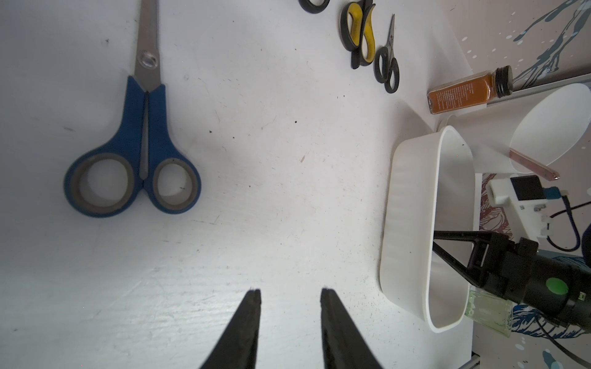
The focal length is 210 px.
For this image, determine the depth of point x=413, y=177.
~26.8 cm.
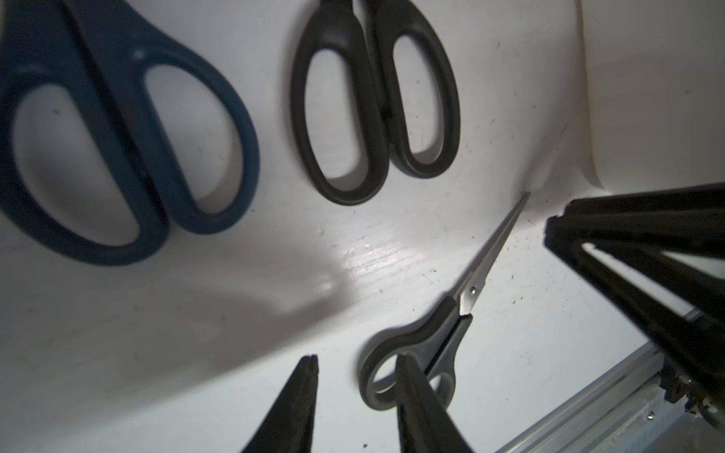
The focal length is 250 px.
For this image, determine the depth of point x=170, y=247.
~9.0 cm.
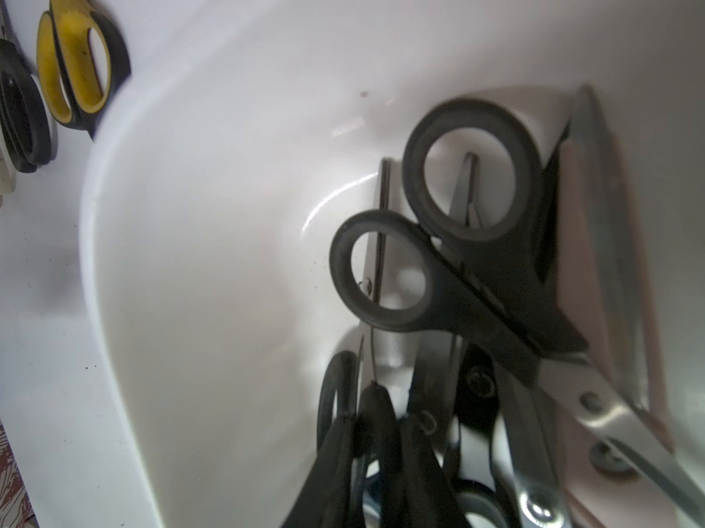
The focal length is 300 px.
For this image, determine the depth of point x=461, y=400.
~8.8 cm.
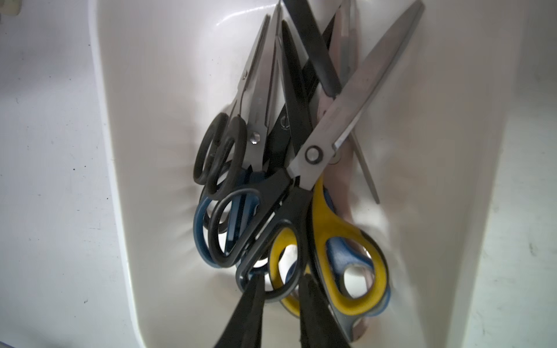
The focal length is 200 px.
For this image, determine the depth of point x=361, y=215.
~13.5 cm.
